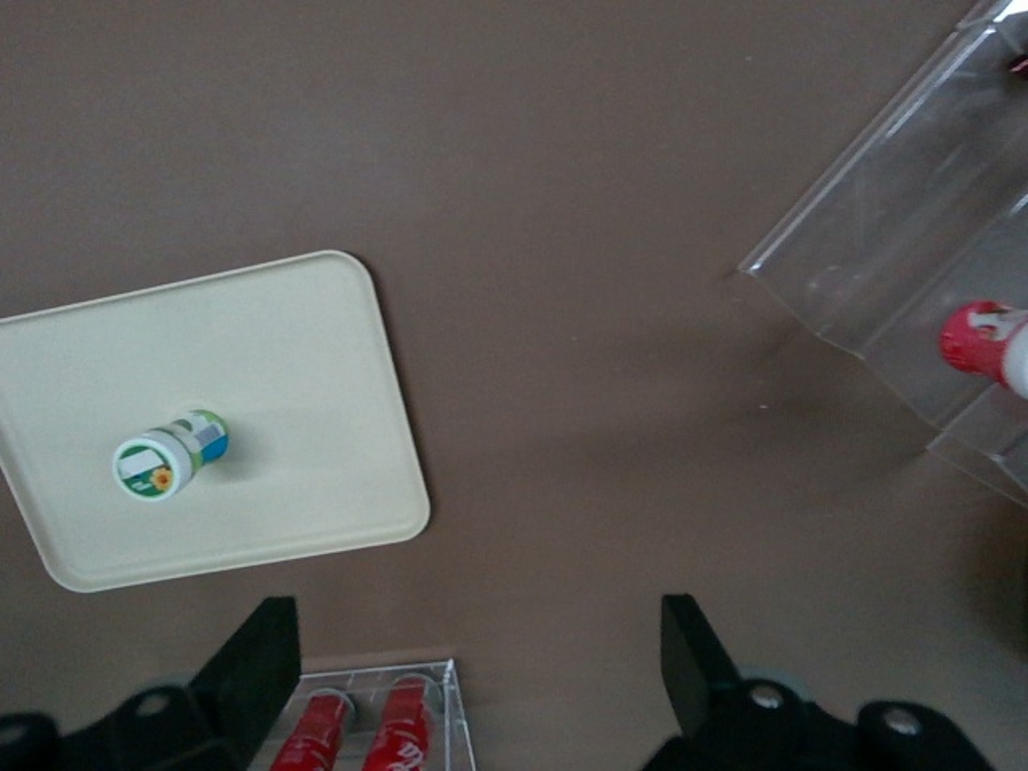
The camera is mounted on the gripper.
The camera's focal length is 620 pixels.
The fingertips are 0.39 meters off the table.
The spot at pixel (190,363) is 0.00 meters above the table.
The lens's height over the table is 0.52 meters.
